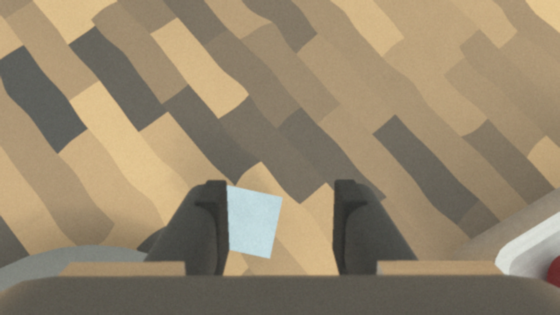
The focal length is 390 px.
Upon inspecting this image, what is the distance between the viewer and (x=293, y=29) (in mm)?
239

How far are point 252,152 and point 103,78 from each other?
9.7 centimetres

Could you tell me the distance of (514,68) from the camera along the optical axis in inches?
9.54

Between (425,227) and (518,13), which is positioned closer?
(425,227)

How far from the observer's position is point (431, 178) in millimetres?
222

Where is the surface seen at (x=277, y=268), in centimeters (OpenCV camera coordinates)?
(-0.1, 5.9, 20.5)

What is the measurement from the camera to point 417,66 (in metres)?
0.239

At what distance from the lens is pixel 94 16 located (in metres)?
0.233

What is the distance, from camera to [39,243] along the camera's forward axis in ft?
0.660

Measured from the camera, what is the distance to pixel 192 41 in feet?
0.766

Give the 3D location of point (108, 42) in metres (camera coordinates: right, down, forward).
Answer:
(-0.101, -0.068, 0.230)

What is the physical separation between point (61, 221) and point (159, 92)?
0.286ft

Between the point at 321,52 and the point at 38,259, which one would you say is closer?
the point at 38,259

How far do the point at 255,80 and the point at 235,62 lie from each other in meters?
0.017

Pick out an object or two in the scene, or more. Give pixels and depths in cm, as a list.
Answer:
- cube [252,220]: 18.2 cm

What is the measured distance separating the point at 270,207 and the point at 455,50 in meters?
0.157

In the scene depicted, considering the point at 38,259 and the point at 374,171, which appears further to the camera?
the point at 374,171

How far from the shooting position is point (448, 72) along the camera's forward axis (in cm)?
23.9
